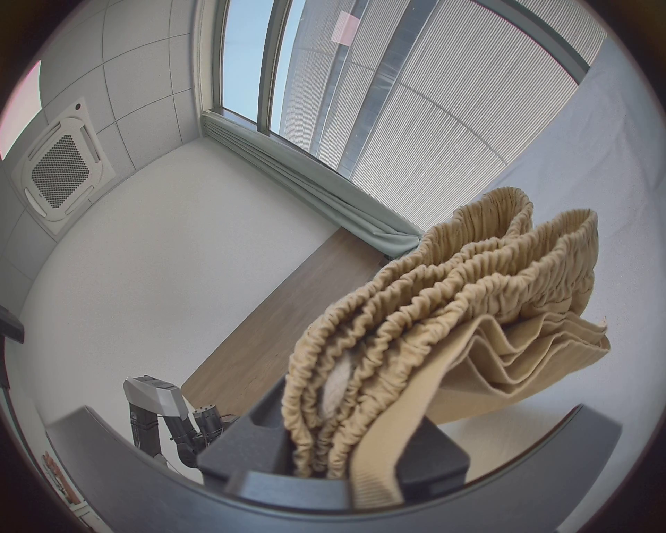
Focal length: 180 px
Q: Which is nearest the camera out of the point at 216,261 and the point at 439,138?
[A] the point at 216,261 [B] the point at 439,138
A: [B]
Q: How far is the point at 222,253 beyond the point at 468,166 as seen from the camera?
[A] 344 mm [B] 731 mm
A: [A]
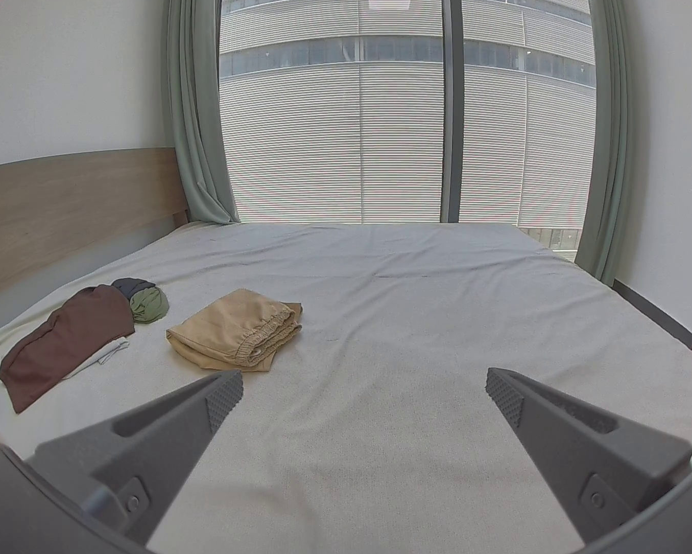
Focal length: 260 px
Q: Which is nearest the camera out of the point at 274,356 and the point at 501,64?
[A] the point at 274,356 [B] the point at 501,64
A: [A]
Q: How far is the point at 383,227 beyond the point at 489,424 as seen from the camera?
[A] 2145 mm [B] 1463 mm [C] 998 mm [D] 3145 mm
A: [C]
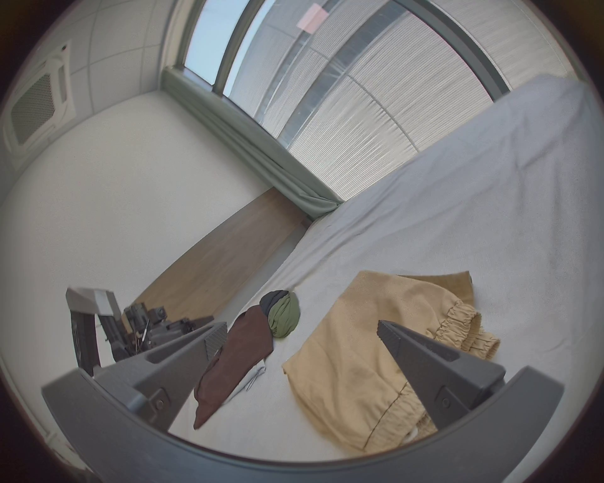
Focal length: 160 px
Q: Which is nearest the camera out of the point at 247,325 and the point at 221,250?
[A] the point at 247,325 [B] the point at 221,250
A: [A]
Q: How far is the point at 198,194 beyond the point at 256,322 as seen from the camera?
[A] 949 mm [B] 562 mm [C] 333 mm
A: [B]
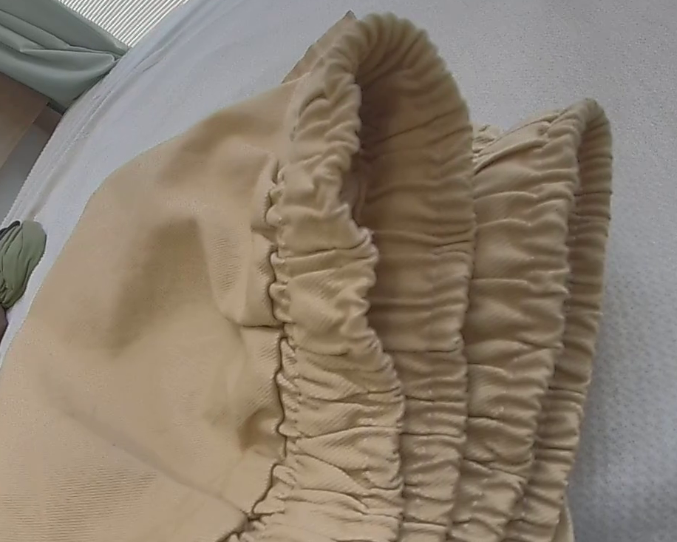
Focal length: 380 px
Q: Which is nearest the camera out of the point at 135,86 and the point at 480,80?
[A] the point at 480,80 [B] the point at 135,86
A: [A]
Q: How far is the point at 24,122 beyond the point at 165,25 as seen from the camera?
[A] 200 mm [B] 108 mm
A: [A]
